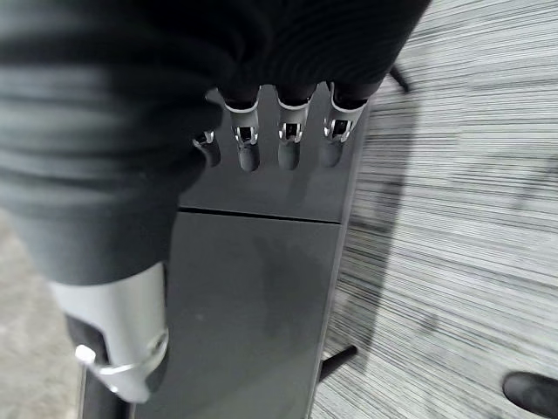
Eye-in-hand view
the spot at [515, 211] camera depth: 49.4 cm
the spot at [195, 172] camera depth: 7.1 cm
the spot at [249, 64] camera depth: 7.4 cm
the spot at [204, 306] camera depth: 29.6 cm
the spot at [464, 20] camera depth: 56.5 cm
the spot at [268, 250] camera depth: 34.8 cm
